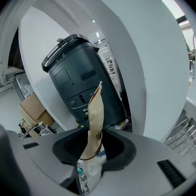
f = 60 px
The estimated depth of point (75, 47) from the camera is 33.1 cm.
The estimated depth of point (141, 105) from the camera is 16.0 cm.
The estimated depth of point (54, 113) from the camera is 56.8 cm.
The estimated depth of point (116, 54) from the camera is 20.9 cm.
